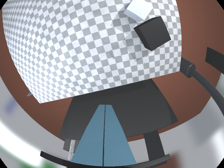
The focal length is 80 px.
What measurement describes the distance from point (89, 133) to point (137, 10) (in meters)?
0.275

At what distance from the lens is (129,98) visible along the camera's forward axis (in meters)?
0.708

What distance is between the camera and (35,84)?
350mm

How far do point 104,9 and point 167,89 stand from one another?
1850mm

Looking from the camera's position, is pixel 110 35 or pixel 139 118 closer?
pixel 110 35

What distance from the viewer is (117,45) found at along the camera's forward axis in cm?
27.2

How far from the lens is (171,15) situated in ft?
0.614

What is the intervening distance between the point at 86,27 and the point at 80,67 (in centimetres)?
15.4

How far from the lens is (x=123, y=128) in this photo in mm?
501

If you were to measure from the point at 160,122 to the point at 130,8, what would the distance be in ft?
1.991

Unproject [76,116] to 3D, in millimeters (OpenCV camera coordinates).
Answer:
(-326, 298, 687)

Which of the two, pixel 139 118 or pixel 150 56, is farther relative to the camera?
pixel 139 118

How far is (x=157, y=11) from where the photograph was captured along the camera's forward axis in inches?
7.42

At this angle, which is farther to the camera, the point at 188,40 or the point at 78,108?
the point at 188,40

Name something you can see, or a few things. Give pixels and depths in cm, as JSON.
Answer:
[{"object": "box", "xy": [153, 33], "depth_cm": 19.4}, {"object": "block", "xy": [138, 10], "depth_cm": 15.6}]

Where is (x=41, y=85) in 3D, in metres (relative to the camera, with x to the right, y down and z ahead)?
(-0.402, 0.006, 0.355)

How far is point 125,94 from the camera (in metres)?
0.761

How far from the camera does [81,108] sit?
0.754 m
